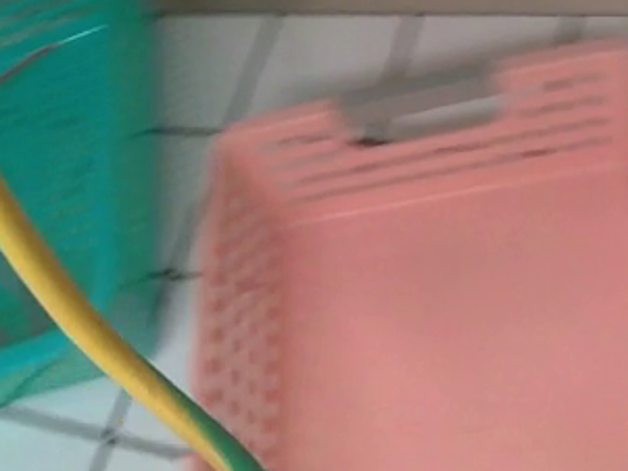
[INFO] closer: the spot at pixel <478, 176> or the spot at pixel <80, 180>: spot at pixel <478, 176>
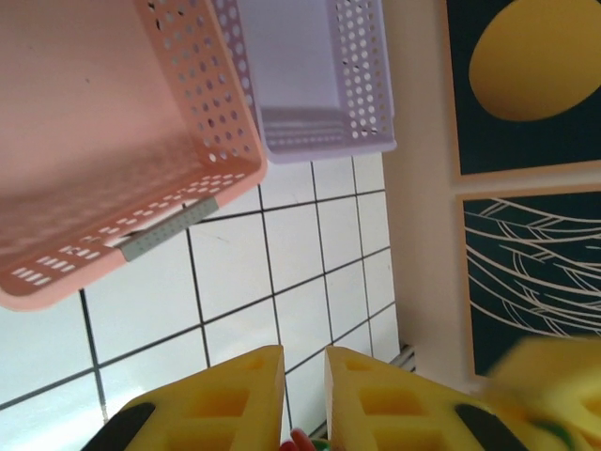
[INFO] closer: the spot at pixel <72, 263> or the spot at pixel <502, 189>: spot at pixel <72, 263>
